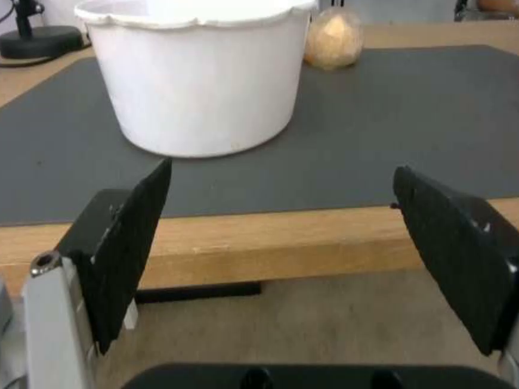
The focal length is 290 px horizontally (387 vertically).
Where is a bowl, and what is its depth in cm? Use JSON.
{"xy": [200, 73], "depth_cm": 22.9}
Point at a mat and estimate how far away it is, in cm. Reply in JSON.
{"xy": [391, 121], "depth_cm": 33.3}
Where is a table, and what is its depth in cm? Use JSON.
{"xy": [259, 239], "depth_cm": 20.4}
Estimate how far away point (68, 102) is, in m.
0.38
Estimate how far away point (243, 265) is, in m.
0.20
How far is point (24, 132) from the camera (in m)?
0.31
